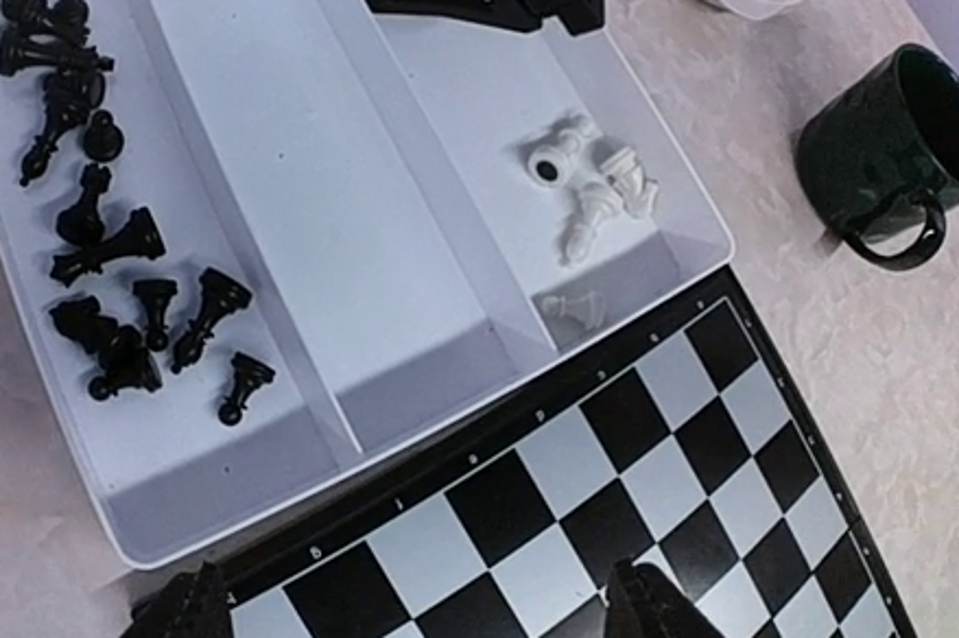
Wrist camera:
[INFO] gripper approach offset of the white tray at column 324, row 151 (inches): 9
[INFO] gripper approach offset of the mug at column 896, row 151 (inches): 10
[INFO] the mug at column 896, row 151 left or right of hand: right
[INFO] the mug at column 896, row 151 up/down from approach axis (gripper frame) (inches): 1 down
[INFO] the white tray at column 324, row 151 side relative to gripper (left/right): left
